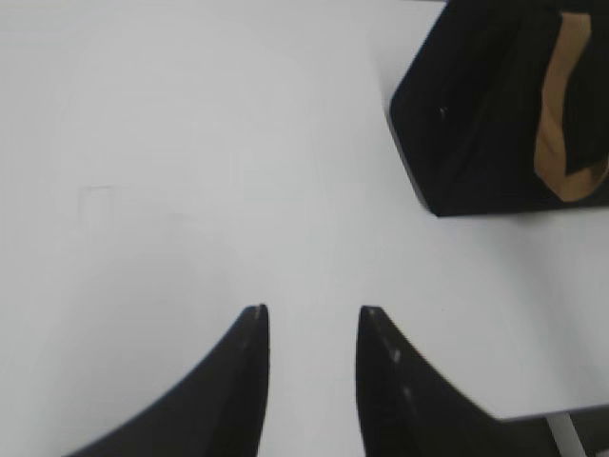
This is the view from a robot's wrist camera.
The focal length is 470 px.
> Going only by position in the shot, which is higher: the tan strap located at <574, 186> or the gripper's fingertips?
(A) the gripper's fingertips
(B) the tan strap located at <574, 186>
(B)
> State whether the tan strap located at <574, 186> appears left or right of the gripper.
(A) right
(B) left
(A)
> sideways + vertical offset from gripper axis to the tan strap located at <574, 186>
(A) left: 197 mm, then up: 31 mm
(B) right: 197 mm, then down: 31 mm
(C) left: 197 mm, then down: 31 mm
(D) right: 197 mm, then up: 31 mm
(B)
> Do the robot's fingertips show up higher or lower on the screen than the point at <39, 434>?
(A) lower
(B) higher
(B)
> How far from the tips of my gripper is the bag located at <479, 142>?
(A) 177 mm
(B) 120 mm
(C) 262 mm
(C)
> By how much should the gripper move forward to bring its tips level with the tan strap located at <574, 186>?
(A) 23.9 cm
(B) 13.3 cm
(A)
